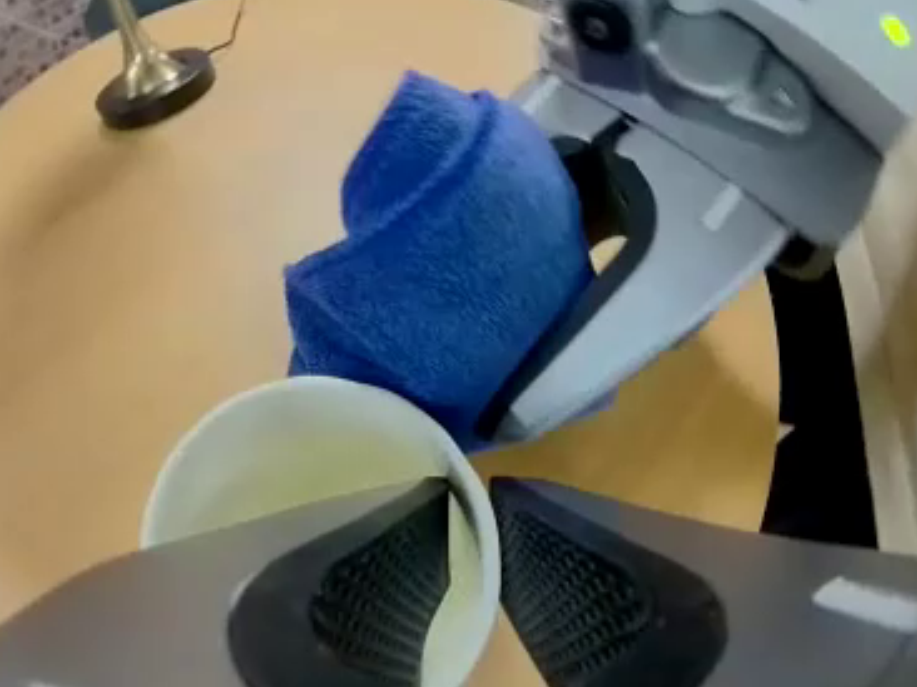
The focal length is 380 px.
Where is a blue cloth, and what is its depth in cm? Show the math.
Location: (462, 254)
Edge pixels: (342, 202), (547, 327)
Size in the image = √((547 - 342)² + (327 - 202)²) = 240 px
True size ≈ 6.9 cm
Distance = focal length · true size / size in the image = 380 · 6.9 / 240 = 10.9 cm
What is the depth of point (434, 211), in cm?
9.6
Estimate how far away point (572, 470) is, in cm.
16.3
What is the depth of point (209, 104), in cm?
29.4
